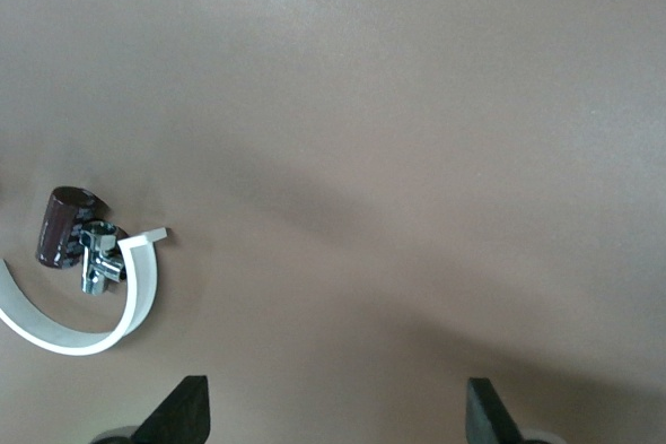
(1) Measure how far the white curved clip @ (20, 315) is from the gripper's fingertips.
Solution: 358 mm
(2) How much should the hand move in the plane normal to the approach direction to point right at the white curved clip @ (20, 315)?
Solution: 289 mm left and 25 mm down
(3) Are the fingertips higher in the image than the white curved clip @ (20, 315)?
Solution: no
